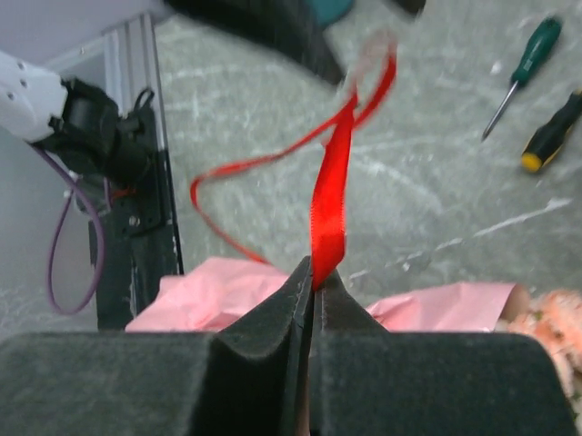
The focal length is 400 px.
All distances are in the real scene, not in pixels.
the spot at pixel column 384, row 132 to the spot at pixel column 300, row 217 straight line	143 millimetres
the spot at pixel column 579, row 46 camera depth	411 millimetres
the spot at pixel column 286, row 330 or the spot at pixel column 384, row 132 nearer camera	the spot at pixel column 286, row 330
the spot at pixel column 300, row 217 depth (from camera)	466 millimetres
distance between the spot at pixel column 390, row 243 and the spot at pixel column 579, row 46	313 millimetres
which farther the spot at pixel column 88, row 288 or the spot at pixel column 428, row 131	the spot at pixel column 88, row 288
